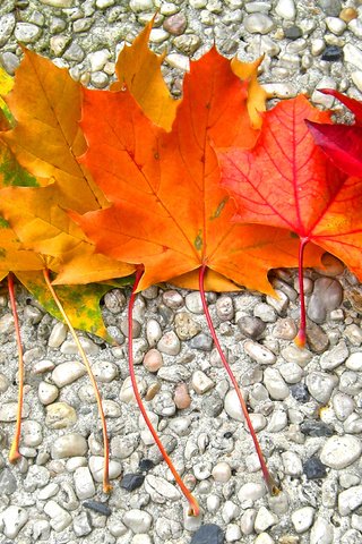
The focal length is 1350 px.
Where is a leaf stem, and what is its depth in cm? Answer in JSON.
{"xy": [141, 408], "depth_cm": 62.6}
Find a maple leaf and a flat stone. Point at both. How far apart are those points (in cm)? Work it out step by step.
Maple leaf: at (177, 185), depth ≈ 63.1 cm
Flat stone: at (69, 445), depth ≈ 62.9 cm
Gap across the image ≈ 13.1 cm
Depth gap = 63.1 - 62.9 = 0.2 cm
Total distance = √(gap across the image² + depth gap²) = √(13.1² + 0.2²) = 13.1 cm
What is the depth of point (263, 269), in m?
0.638
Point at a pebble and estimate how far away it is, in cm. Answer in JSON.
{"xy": [324, 298], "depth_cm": 64.8}
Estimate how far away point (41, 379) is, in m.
0.649
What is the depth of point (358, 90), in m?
0.694
